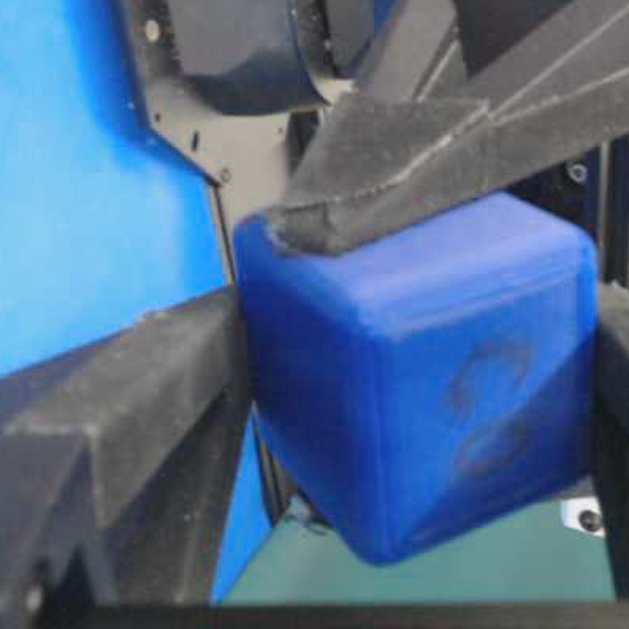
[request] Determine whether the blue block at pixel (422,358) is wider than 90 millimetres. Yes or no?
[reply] No
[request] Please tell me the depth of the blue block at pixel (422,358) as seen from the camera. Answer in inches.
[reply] 4.8 inches
